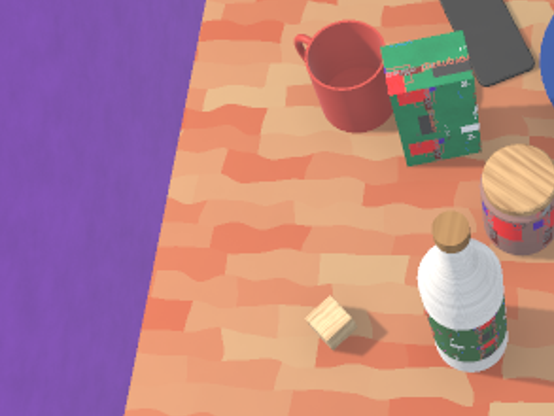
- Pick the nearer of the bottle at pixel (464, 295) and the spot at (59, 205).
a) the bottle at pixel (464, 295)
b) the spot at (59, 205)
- a
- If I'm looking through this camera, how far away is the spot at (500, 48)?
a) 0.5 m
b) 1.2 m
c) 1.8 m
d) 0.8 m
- b
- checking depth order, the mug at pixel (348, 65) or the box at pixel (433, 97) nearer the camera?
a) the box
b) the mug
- a
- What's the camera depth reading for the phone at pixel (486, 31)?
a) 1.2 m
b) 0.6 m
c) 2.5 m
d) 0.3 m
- a
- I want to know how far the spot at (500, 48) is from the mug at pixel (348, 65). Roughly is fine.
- 0.2 m
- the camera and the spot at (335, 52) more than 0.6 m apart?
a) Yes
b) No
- a
